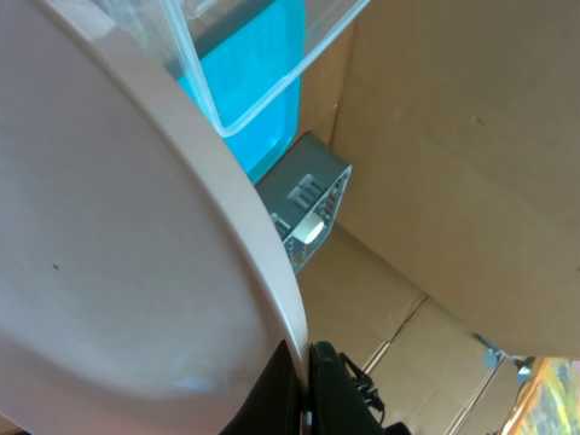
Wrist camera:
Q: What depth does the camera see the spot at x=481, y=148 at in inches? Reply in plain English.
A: 23 inches, roughly.
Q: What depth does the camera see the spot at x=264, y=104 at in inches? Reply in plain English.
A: 10 inches, roughly.
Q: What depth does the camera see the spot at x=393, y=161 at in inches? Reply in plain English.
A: 31 inches, roughly.
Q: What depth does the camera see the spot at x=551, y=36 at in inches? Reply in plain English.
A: 16 inches, roughly.
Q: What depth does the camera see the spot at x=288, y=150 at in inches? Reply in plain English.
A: 28 inches, roughly.
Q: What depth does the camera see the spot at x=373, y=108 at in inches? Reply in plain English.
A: 28 inches, roughly.
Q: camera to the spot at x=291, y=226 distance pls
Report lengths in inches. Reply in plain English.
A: Somewhere near 27 inches.
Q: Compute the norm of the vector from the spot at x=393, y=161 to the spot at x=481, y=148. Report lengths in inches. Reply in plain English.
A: It comes to 9 inches.
